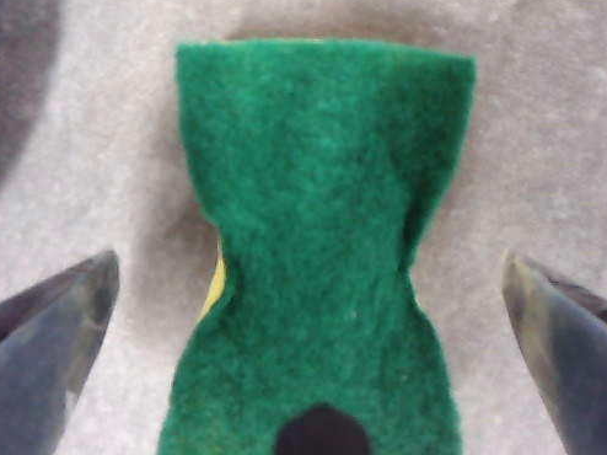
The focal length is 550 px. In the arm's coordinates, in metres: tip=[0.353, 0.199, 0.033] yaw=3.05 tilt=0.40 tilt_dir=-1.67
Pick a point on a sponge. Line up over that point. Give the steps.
Sponge: pixel (321, 235)
Spot straight below the gripper: (312, 265)
Offset right in the image ~ 0.002 m
Offset up in the image ~ 0.009 m
Image right, in the arm's axes = (cos(yaw), sin(yaw)) = (cos(3.05), sin(3.05)) = (-0.996, 0.091)
Image up, in the arm's axes = (-sin(yaw), cos(yaw)) = (-0.091, -0.996)
Move = offset right * image right + offset up * image up = 0.002 * (-0.996, 0.091) + 0.009 * (-0.091, -0.996) = (-0.003, -0.009) m
Goal = tip + move = (0.353, 0.199) + (-0.003, -0.009) = (0.350, 0.190) m
Length of the move = sqrt((-0.003)**2 + (-0.009)**2) = 0.009 m
Lined up before moving (within 0.02 m)? 0.009 < 0.02, so yes
